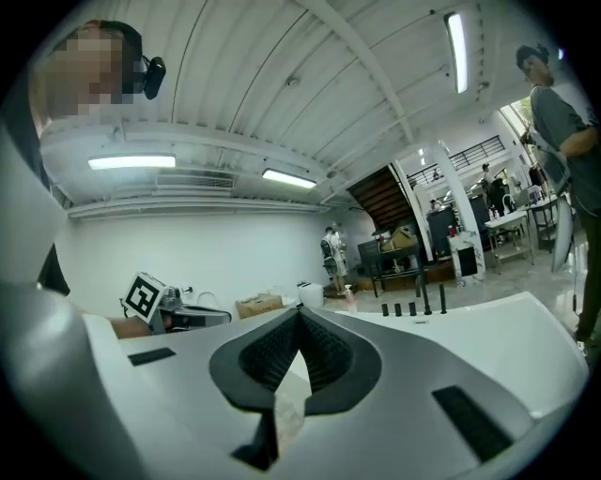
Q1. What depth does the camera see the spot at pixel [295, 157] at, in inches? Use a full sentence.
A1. The camera is separated from the spot at pixel [295, 157] by 88.2 inches.

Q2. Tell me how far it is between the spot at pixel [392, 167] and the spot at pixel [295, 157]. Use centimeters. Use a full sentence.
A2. Taking depth into account, the spot at pixel [392, 167] and the spot at pixel [295, 157] are 280.9 centimeters apart.

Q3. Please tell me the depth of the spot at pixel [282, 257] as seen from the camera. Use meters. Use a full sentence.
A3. The spot at pixel [282, 257] is at a depth of 3.525 meters.

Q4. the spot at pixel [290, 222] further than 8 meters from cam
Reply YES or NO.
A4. NO.

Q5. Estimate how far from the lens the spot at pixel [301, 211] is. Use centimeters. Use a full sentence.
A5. Looking through the camera, the spot at pixel [301, 211] is about 435.4 centimeters away.

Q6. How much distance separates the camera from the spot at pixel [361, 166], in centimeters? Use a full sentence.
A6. The spot at pixel [361, 166] has a depth from the camera of 300.9 centimeters.

